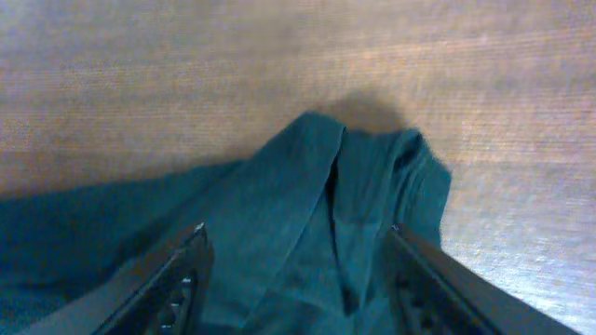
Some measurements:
The distance from the camera to the point at (411,185) is fifteen centimetres.
From where the picture was taken, the point at (430,17) is about sixteen centimetres away.
The point at (385,100) has a depth from the camera of sixteen centimetres.
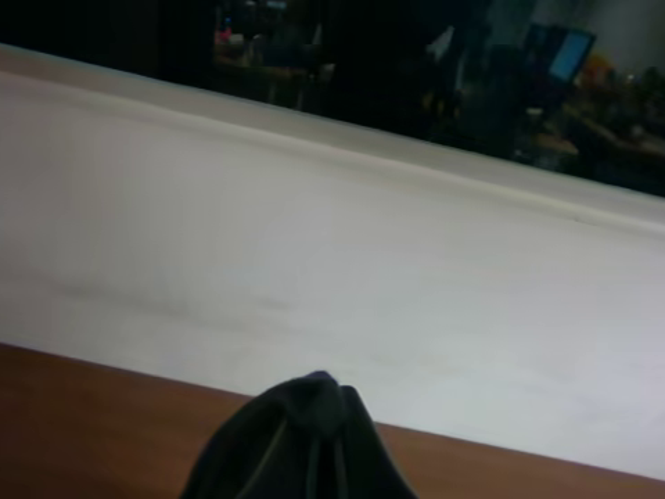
The distance from the camera to the point at (40,211) is fifty centimetres.
From where the picture was taken, the point at (507,196) is about forty-five centimetres away.
The point at (13,294) has a depth from the camera of fifty-seven centimetres.
